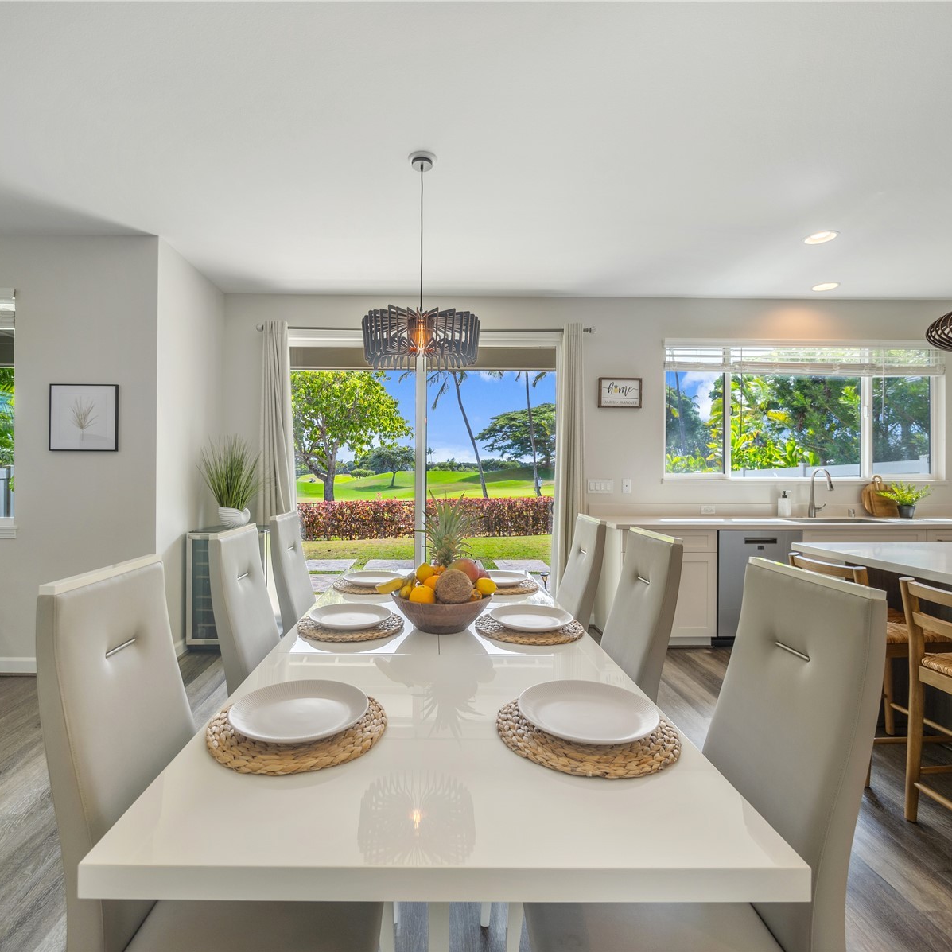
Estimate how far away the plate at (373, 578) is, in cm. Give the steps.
Edge pixels: (343, 574), (404, 576)
True span ≈ 26.9 cm
Span in the image = √((404 - 343)² + (576 - 574)²) = 61 px
Focal length ≈ 510 px
Depth = focal length × true span / span in the image = 510 × 26.9 / 61 = 224.9 cm
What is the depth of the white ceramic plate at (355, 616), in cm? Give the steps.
Edge pixels: (307, 616), (390, 616)
True span ≈ 29.7 cm
Span in the image = 390 - 307 = 83 px
Depth = focal length × true span / span in the image = 510 × 29.7 / 83 = 182.5 cm
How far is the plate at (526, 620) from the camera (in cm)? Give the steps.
Edge pixels: (490, 617), (573, 617)
True span ≈ 27.1 cm
Span in the image = 573 - 490 = 83 px
Depth = focal length × true span / span in the image = 510 × 27.1 / 83 = 166.5 cm
